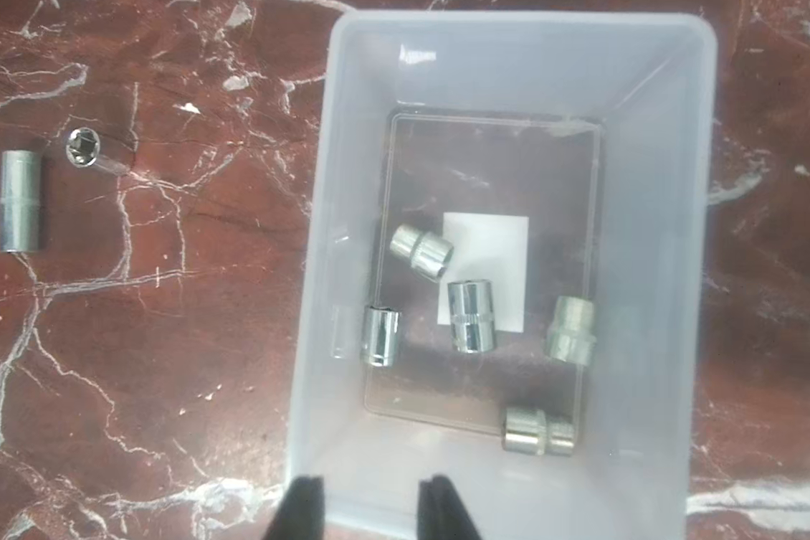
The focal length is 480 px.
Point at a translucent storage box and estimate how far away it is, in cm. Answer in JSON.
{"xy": [534, 122], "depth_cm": 20.8}
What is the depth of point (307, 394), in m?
0.150
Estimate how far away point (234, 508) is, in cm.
22.3
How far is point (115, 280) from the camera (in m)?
0.243
